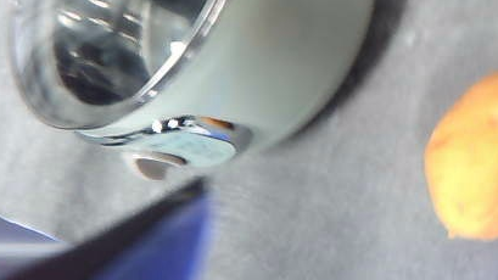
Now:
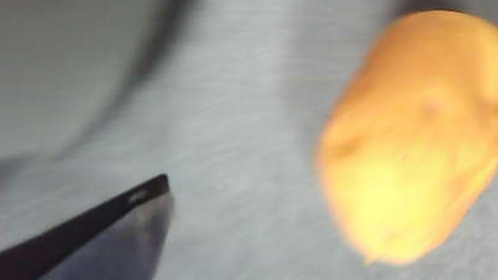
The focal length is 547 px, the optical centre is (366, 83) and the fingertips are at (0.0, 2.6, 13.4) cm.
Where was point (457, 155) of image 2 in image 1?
out of view
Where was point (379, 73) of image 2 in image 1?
[467, 99]
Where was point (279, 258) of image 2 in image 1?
[398, 244]
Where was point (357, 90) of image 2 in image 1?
[452, 110]
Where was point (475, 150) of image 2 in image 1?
out of view
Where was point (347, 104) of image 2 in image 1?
[445, 117]
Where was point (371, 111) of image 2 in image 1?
[457, 120]
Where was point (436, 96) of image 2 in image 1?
out of view
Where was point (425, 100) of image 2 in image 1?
[492, 114]
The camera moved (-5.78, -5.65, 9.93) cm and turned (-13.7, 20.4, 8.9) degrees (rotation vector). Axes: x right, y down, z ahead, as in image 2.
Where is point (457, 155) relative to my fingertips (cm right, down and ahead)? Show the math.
Same point in image 1: out of view, so can't triangulate
Depth by eye ≈ 17.4 cm
Right of the camera = (x − centre x) × depth / focal length = (457 − 366) × 17.4 / 547 = 2.9 cm
Down from the camera = (y − centre y) × depth / focal length = (155 − 83) × 17.4 / 547 = 2.3 cm
Offset = (right, down, depth) − fingertips = (2.9, 2.3, 17.4) − (0.0, 2.6, 13.4) = (2.9, -0.3, 4.0) cm
If I closed now, would that point be between the fingertips? no
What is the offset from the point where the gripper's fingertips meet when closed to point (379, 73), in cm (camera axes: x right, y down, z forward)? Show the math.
Same point in image 1: (467, 99)
Lens distortion: small
Without the rotation = (467, 99) rotated by (13.7, -20.4, -8.9) degrees = (261, -35)
Parallax in x = 261 − 379 = -118 px
Pixels from centre = 261 − 366 = -105 px
Depth = (focal length × move right − pixels from centre × move ahead) / parallax = (547 × (-5.78) − (-105) × 9.93) / (-118) = (-3161.66 − (-1042.65)) / (-118) = -2119.01 / (-118) = 18.0 cm
Right of the camera = (x − centre x) × depth / focal length = (379 − 366) × 18.0 / 547 = 0.4 cm
Down from the camera = (y − centre y) × depth / focal length = (73 − 83) × 18.0 / 547 = -0.3 cm
Offset = (right, down, depth) − fingertips = (0.4, -0.3, 18.0) − (0.0, 2.6, 13.4) = (0.4, -2.9, 4.6) cm
If I closed now, would that point be between the fingertips? no
